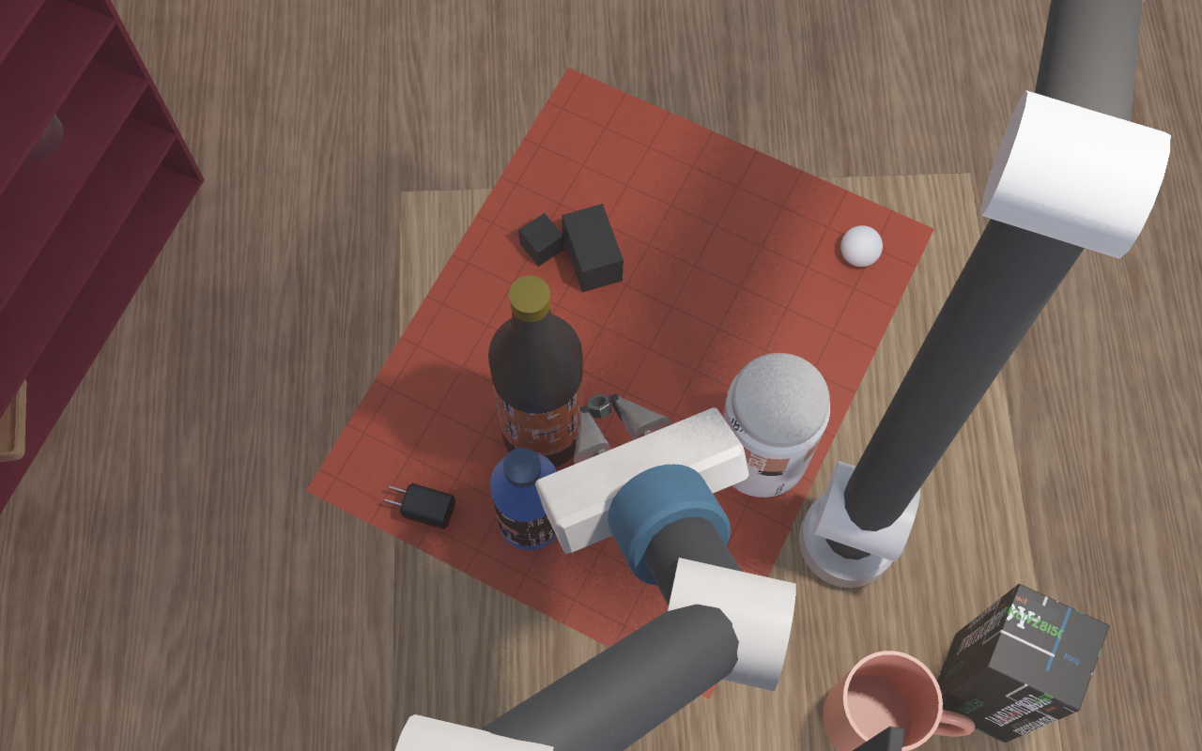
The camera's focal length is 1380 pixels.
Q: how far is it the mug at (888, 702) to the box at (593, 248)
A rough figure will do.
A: In the real scene, the mug at (888, 702) and the box at (593, 248) are separated by 49 centimeters, point to point.
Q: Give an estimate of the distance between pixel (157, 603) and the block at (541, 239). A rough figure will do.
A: As the crow flies, pixel (157, 603) to the block at (541, 239) is 109 centimeters.
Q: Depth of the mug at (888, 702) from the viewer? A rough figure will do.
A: The distance from the camera to the mug at (888, 702) is 119 centimeters.
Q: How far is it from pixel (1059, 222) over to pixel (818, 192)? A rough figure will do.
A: A string stretched from pixel (1059, 222) to pixel (818, 192) would measure 71 centimeters.
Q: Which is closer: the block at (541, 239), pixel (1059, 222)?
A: Between the block at (541, 239) and pixel (1059, 222), the one that comes first in depth is pixel (1059, 222).
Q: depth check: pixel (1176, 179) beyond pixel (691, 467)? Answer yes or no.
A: Yes.
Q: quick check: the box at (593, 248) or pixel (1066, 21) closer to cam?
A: Of the two, the box at (593, 248) and pixel (1066, 21), the one nearest the camera is pixel (1066, 21).
